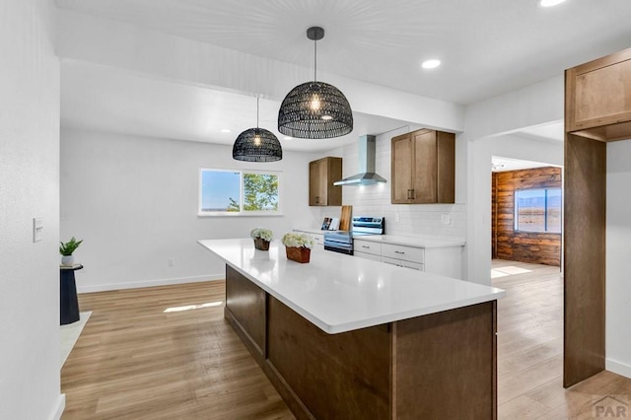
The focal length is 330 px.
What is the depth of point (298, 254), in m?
2.496
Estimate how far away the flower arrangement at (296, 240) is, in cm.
248.3
